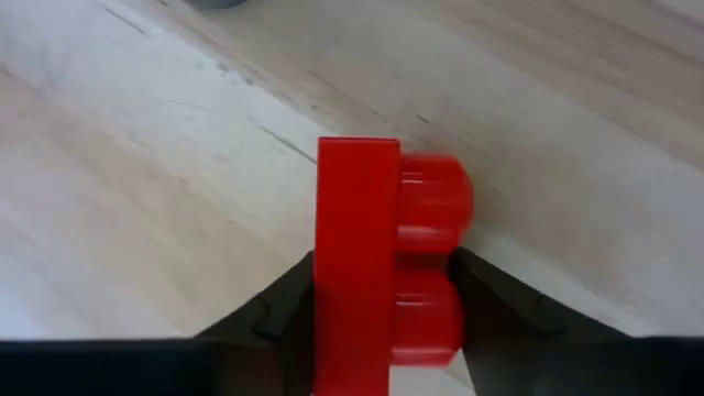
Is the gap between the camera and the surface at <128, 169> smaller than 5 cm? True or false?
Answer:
False
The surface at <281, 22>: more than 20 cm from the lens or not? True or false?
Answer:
False
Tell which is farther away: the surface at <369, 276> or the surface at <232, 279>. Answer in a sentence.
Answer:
In terms of distance to the camera, between the surface at <369, 276> and the surface at <232, 279> the larger belongs to the surface at <232, 279>.
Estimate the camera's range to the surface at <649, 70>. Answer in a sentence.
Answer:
The camera sees the surface at <649, 70> at a depth of 9.2 cm.
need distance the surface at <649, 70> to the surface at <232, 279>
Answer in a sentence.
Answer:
A straight line from the surface at <649, 70> to the surface at <232, 279> would be 13.4 cm long.
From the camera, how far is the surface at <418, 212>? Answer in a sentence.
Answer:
Looking through the camera, the surface at <418, 212> is about 8.3 cm away.
